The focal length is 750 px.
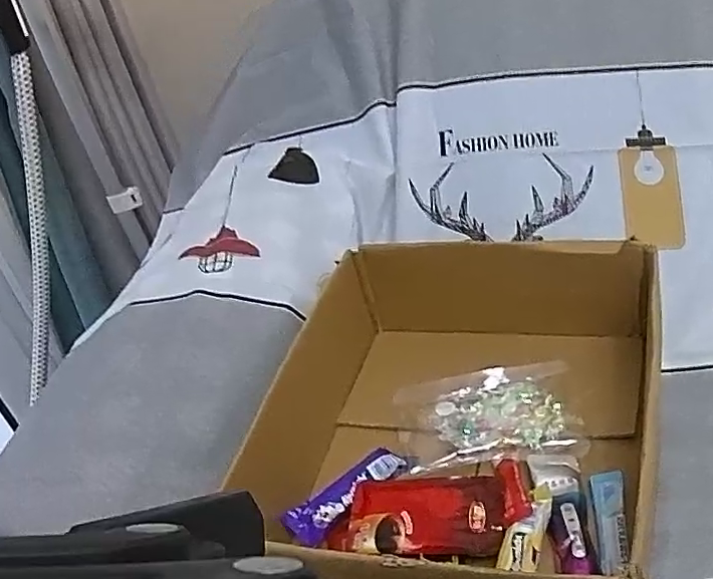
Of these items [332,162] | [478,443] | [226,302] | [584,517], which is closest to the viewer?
[584,517]

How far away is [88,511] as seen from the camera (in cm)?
48.1

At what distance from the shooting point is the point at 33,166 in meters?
0.931

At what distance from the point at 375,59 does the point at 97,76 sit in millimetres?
526

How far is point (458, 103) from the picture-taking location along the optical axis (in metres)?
0.799

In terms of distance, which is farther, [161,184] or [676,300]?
[161,184]

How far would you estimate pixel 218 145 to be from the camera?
949 millimetres

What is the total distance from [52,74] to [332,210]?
1.553 feet

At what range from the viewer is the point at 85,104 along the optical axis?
3.359 feet

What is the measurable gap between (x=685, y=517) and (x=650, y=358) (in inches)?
5.40

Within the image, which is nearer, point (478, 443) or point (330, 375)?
point (478, 443)

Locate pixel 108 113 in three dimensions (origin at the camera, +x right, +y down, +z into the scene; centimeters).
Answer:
(-40.3, -29.3, 115.3)

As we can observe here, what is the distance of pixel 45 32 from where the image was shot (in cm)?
92.0

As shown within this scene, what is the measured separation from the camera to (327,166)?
33.13 inches

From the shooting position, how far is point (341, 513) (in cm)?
55.4

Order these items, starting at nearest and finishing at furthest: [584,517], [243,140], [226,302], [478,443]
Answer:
[584,517], [478,443], [226,302], [243,140]

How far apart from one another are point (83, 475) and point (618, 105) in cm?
61.9

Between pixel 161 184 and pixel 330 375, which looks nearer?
pixel 330 375

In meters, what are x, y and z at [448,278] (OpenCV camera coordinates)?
(0.085, -0.011, 0.698)

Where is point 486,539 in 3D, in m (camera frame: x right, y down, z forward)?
(0.091, 0.176, 0.504)

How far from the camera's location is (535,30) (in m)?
0.777

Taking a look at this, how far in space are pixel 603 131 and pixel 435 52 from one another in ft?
0.680

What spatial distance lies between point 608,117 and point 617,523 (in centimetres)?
43.9
